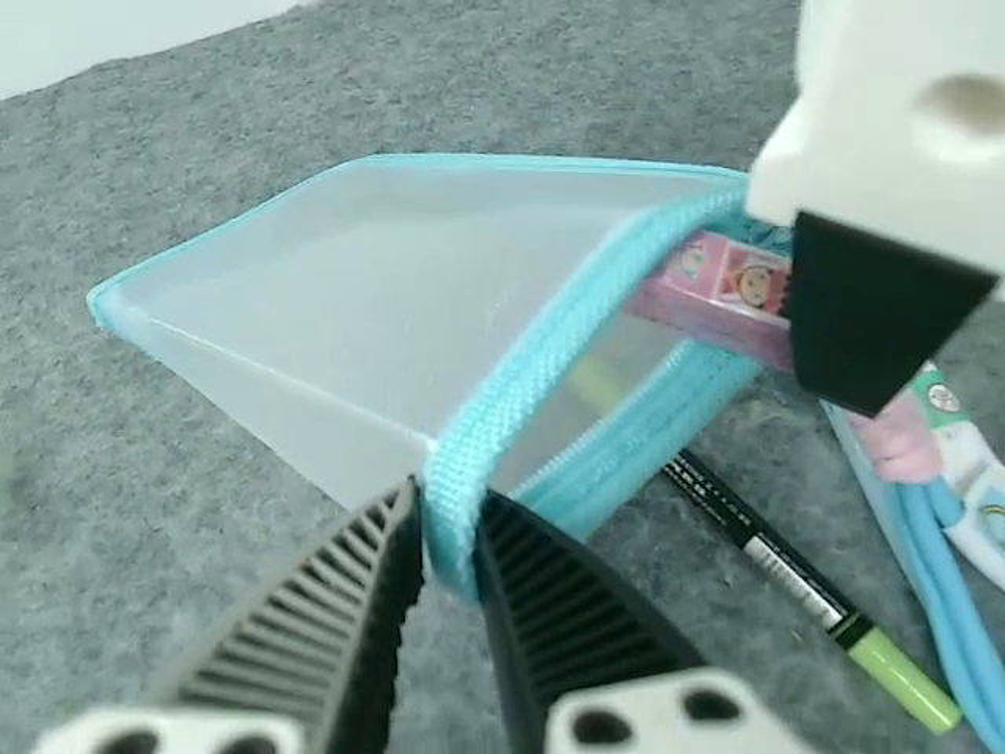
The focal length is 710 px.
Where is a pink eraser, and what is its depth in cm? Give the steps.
Pixel: (716, 289)
Opposite edges: (708, 339), (744, 244)
Span in pixels = √((744 - 708)² + (339 - 244)²) = 102 px
Physical span ≈ 1.9 cm
Depth = focal length · physical span / span in pixels = 710 · 1.9 / 102 = 13.2 cm
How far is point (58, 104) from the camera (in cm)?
35.7
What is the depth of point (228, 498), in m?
0.227
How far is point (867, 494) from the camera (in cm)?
20.5
